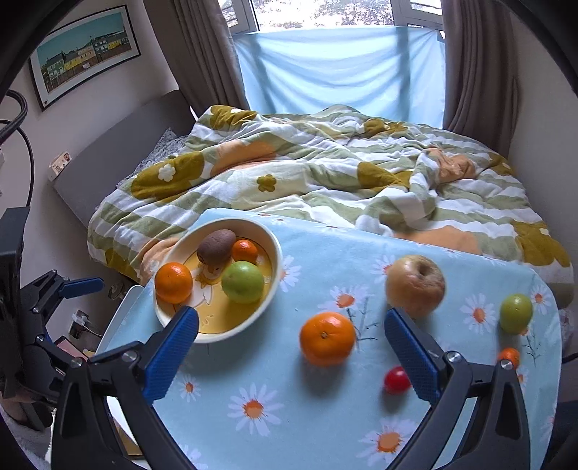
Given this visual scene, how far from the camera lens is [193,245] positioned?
13.72 inches

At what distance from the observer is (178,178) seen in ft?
2.572

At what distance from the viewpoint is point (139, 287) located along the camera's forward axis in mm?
303

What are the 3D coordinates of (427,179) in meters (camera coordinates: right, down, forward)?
(0.430, -0.211, 0.573)

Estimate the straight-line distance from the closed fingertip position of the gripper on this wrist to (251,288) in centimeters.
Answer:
13.1

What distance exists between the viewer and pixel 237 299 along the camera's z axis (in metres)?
0.253

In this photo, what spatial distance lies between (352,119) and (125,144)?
1.253 metres

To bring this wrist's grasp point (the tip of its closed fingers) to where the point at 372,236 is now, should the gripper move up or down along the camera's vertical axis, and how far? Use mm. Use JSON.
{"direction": "up", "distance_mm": 52}

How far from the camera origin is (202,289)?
0.306 meters

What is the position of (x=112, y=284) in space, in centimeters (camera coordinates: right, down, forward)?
(-99.1, 21.0, 93.3)

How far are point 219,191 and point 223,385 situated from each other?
63.1cm

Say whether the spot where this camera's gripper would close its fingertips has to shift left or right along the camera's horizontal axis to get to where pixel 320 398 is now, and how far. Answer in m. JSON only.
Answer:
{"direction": "right", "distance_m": 0.032}

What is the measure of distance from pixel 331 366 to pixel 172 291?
0.220 meters

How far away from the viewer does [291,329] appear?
254mm

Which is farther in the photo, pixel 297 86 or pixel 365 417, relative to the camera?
pixel 297 86

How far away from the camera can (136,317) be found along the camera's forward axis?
0.967 feet

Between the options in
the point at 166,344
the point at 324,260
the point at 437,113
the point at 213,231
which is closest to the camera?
the point at 166,344

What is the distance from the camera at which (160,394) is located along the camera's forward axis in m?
0.063

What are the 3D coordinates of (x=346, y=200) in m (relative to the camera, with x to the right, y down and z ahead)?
(0.173, -0.142, 0.648)

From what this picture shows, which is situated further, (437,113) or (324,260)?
(437,113)

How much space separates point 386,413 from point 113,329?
39.9 centimetres

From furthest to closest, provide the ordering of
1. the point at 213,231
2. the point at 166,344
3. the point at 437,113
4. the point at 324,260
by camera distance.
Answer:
the point at 437,113 → the point at 213,231 → the point at 324,260 → the point at 166,344

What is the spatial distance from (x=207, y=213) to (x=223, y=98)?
3.980ft

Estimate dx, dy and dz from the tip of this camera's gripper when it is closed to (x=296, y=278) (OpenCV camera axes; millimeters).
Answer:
(8, 6, 169)

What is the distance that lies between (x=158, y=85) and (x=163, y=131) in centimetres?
40.4

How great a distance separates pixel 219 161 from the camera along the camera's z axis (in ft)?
2.587

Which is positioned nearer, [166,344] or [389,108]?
[166,344]
